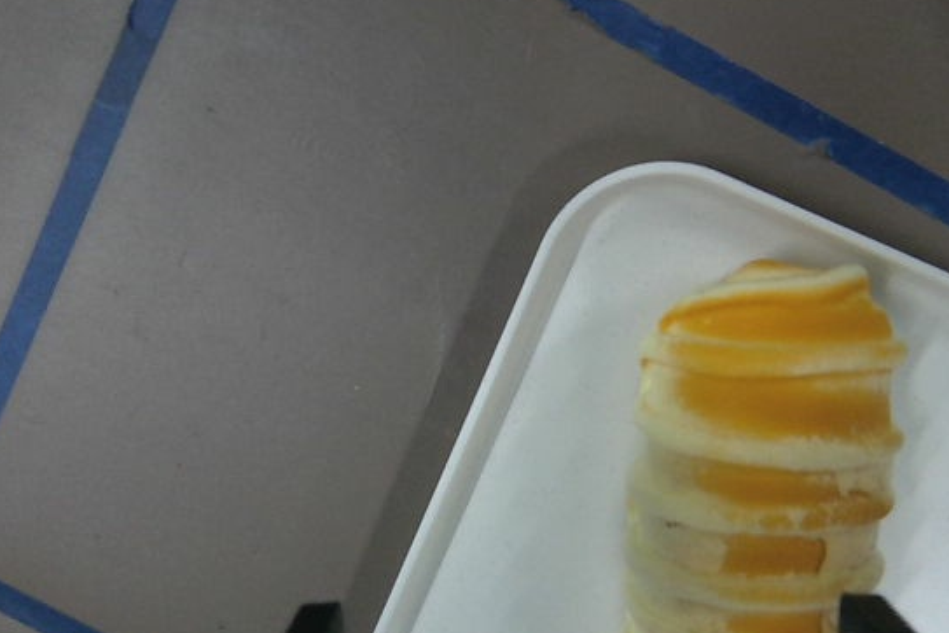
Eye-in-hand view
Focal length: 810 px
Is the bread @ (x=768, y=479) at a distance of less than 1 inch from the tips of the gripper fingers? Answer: no
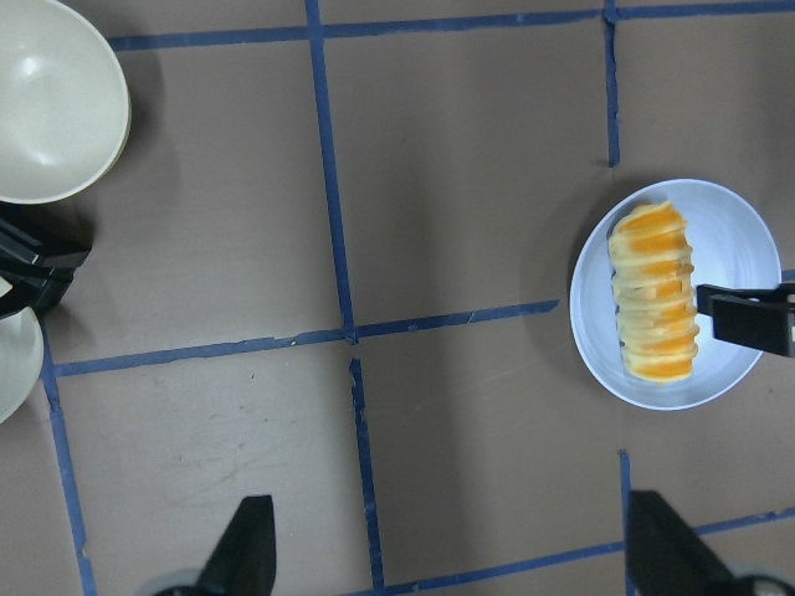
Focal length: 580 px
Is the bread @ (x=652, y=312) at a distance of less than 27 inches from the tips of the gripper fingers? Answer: yes
